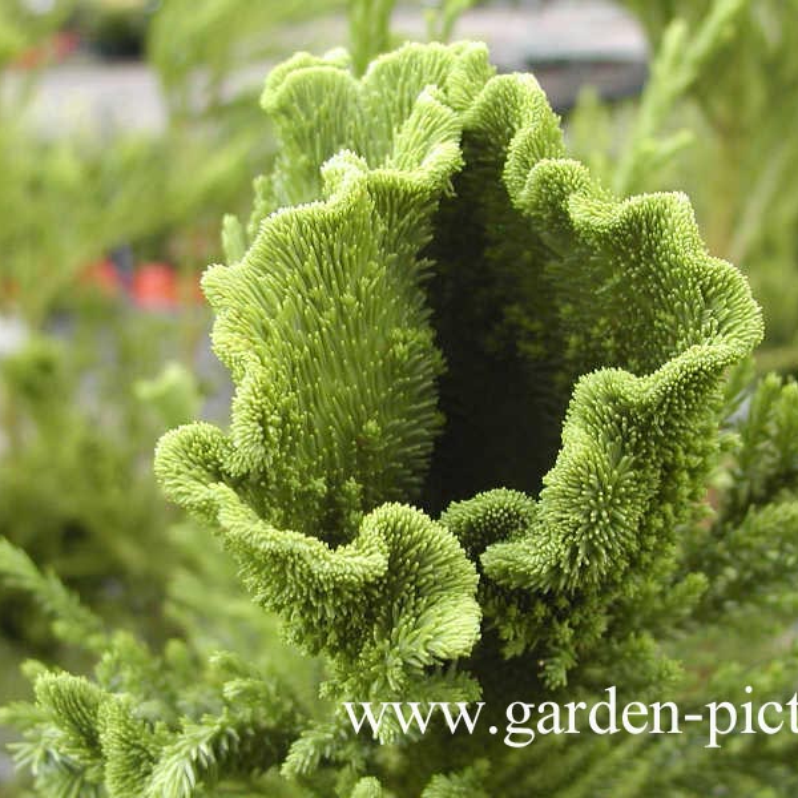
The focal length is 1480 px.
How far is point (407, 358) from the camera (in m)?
0.273
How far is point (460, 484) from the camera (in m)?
0.297
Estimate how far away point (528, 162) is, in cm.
27.0
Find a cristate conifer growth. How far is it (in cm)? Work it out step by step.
Position in the image: (379, 363)
Endpoints: (443, 49), (459, 656)
Size in the image = √((459 - 443)² + (656 - 49)²) = 607 px
Physical size ≈ 11.0 cm
Depth = focal length × physical size / size in the image = 1480 × 11.0 / 607 = 26.8 cm
